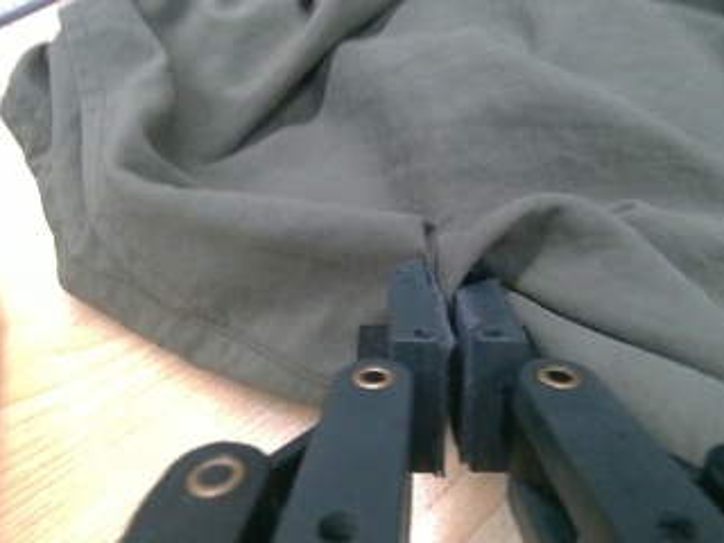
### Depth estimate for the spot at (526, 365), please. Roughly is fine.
roughly 3 inches

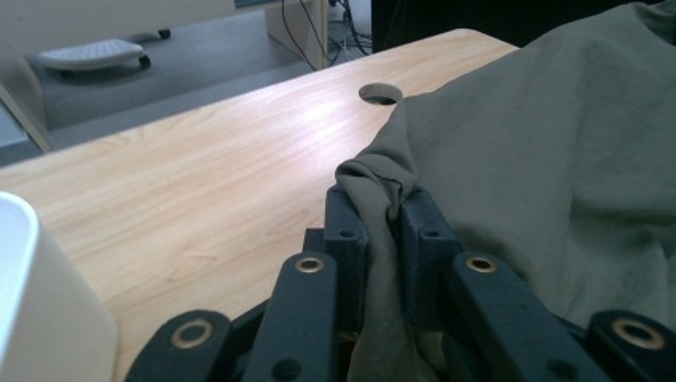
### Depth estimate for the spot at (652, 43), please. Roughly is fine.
roughly 8 inches

